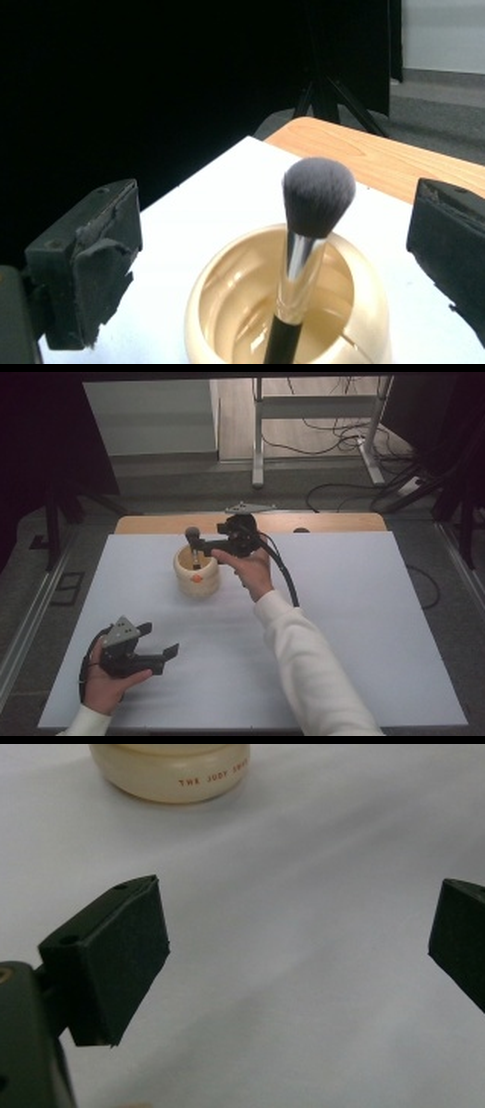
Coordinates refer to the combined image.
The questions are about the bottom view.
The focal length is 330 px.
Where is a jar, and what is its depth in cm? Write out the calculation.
Location: (167, 775)
Edge pixels: (101, 774), (242, 774)
Apparent size = 242 - 101 = 141 px
Actual size ≈ 8.7 cm
Distance = focal length * actual size / apparent size = 330 * 8.7 / 141 = 20.4 cm
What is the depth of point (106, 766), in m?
0.193
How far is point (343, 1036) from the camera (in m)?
0.142
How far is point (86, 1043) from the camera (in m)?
0.072
